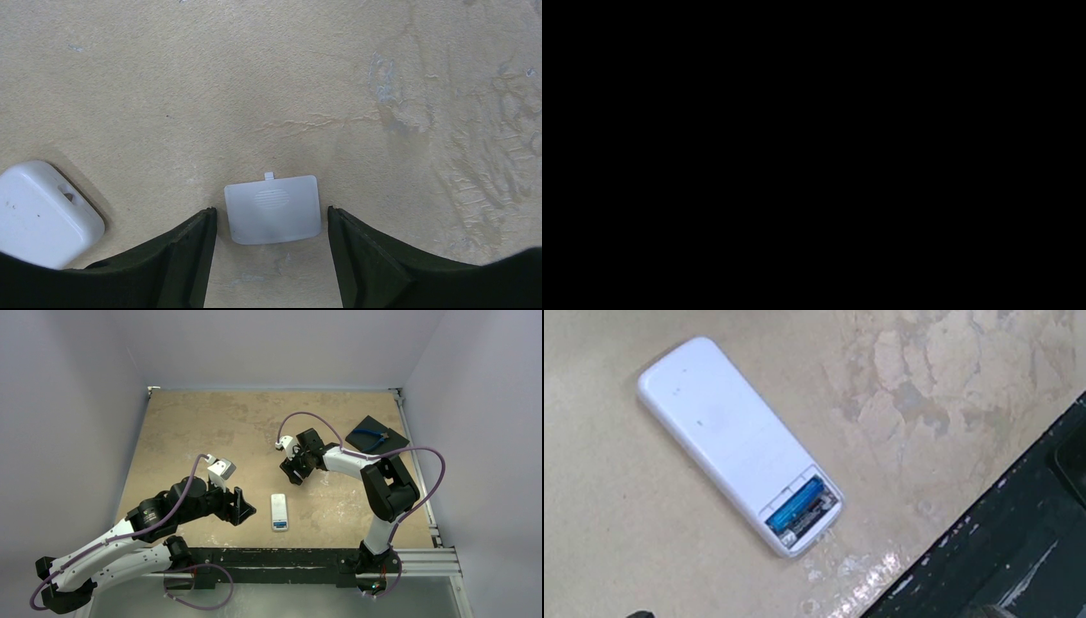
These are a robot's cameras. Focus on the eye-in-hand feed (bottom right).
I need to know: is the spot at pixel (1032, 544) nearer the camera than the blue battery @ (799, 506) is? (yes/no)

No.

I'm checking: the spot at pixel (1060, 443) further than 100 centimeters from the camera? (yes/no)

No.

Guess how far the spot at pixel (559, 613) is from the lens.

31.8 centimeters.

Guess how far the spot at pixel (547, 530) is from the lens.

32.6 centimeters.

